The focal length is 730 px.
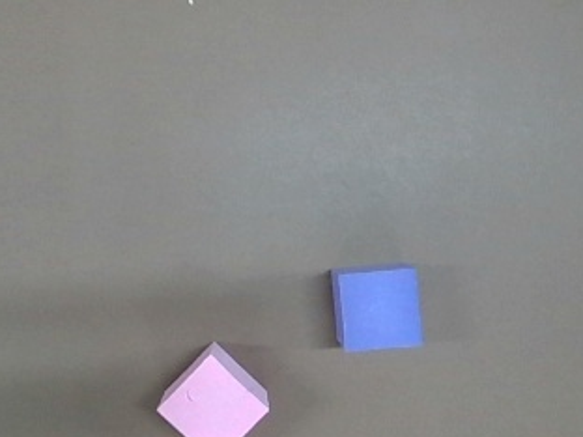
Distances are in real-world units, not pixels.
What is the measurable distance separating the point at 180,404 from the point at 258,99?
25.3 centimetres

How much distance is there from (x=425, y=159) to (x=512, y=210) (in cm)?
8.6

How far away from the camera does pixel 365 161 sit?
609 mm

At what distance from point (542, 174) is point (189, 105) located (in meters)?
0.303

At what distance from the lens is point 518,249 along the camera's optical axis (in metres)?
0.617

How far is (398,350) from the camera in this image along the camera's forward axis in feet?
2.008

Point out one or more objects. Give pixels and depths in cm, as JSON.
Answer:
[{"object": "purple cube", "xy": [378, 309], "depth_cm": 54.8}, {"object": "loose pink block", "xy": [215, 404], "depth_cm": 54.6}]

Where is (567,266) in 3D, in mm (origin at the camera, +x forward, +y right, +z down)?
(619, 233, 40)

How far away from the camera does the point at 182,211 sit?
0.601 metres

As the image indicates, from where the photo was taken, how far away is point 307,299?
60.7 centimetres

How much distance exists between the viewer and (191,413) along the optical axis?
0.545 metres

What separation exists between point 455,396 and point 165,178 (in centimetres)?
30.5

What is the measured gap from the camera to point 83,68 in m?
0.594

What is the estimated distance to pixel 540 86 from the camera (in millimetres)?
616

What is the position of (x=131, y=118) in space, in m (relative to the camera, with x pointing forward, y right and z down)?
(0.597, -0.133, -0.083)
